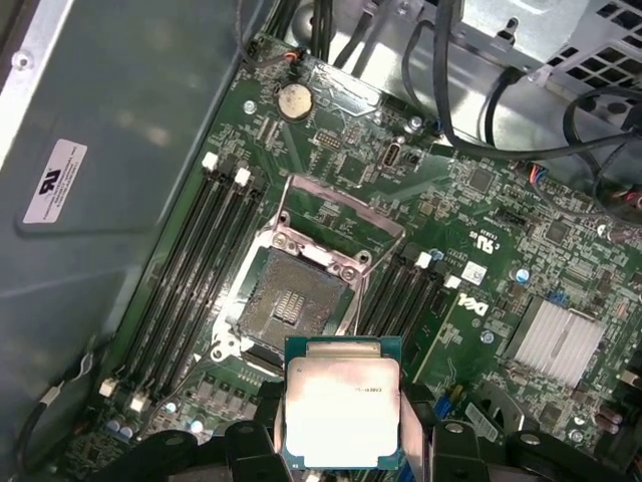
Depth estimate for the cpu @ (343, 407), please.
The camera is 5.6 in from the cpu @ (343, 407).
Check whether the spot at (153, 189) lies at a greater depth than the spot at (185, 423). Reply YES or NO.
NO.
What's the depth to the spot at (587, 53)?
Looks like 8.8 in.
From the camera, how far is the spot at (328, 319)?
Maybe 9.7 in.
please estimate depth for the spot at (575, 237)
9.8 in.
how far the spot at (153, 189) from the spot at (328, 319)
~5.0 in
